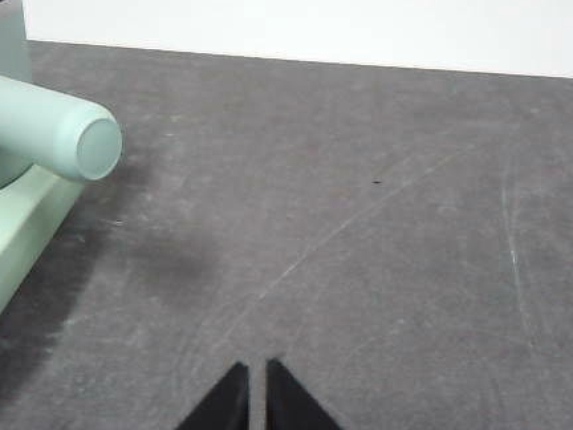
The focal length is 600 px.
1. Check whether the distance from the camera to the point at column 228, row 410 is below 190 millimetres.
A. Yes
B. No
A. Yes
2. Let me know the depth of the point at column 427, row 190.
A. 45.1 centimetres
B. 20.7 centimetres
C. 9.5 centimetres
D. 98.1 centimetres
A. 45.1 centimetres
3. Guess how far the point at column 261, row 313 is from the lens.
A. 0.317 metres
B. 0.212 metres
A. 0.317 metres
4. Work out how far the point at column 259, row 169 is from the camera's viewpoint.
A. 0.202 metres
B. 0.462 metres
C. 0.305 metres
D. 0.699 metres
B. 0.462 metres
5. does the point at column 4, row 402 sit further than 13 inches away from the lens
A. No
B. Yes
A. No
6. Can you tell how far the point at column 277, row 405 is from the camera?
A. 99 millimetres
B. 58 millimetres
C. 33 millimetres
A. 99 millimetres
